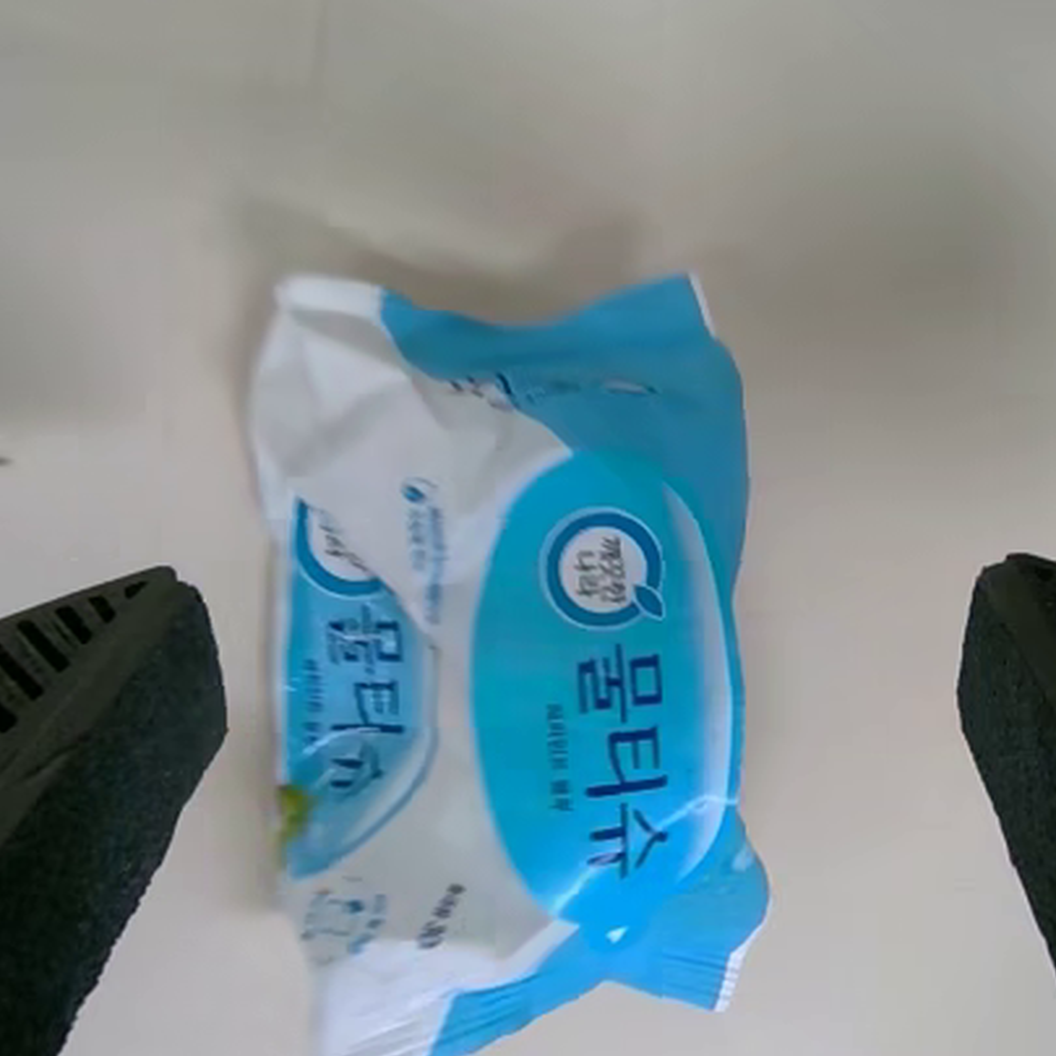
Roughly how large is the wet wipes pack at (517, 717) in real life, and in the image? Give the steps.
Physical size ≈ 11.5 cm
Endpoints: (491, 327), (537, 1014)
Size in the image = √((537 − 491)² + (1014 − 327)²) = 689 px
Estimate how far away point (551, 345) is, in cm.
18.0
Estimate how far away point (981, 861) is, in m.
0.28
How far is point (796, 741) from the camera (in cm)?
24.7
